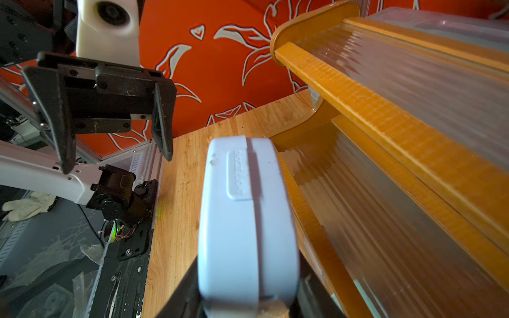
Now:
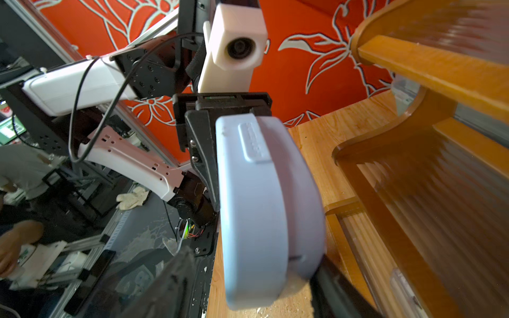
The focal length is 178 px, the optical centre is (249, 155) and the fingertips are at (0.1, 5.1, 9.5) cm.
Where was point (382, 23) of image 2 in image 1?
[292, 32]
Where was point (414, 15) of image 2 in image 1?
[314, 30]
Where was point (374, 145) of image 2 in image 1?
[292, 134]
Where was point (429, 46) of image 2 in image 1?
[318, 58]
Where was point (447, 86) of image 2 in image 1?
[324, 92]
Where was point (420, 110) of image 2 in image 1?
[322, 107]
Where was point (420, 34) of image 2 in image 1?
[316, 47]
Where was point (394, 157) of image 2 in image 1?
[305, 146]
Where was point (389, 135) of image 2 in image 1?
[303, 126]
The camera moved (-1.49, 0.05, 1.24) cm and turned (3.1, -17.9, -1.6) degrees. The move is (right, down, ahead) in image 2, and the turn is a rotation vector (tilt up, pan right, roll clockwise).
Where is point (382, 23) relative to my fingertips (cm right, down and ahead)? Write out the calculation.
Same point in image 1: (292, 32)
Lens distortion: small
Without the rotation = (292, 32) rotated by (-3.1, 17.9, 1.6) degrees = (359, 32)
Shift in x = 359 - 382 = -23 px
Pixels from centre = 359 - 249 = 110 px
Depth = (focal length * move right - pixels from centre * move ahead) / shift = (178 * (-1.49) - 110 * 1.24) / (-23) = (-265.22 - 136.4) / (-23) = -401.62 / (-23) = 17.5 cm
Right of the camera ≈ 13.2 cm
Down from the camera ≈ -12.1 cm
Offset = (right, down, depth) - fingertips = (13.2, -12.1, 17.5) - (0.1, 5.1, 9.5) = (13.1, -17.2, 8.0) cm
Would the fingertips close on that exact spot? no
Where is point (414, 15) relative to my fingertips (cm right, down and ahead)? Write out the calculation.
Same point in image 1: (314, 30)
Lens distortion: small
Without the rotation = (314, 30) rotated by (-3.1, 17.9, 1.6) degrees = (388, 25)
Shift in x = 388 - 414 = -26 px
Pixels from centre = 388 - 249 = 139 px
Depth = (focal length * move right - pixels from centre * move ahead) / shift = (178 * (-1.49) - 139 * 1.24) / (-26) = (-265.22 - 172.36) / (-26) = -437.58 / (-26) = 16.8 cm
Right of the camera ≈ 15.7 cm
Down from the camera ≈ -12.3 cm
Offset = (right, down, depth) - fingertips = (15.7, -12.3, 16.8) - (0.1, 5.1, 9.5) = (15.6, -17.4, 7.3) cm
Would the fingertips close on that exact spot? no
